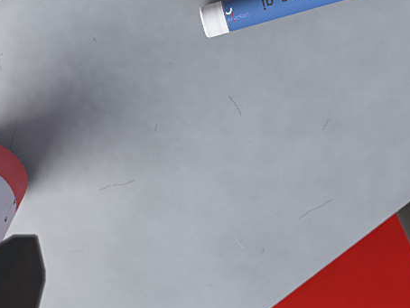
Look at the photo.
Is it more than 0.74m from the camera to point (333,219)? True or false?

false

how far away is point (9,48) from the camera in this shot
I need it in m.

0.363

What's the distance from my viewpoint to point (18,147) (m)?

0.394

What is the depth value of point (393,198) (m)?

0.412

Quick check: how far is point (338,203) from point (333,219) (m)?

0.013

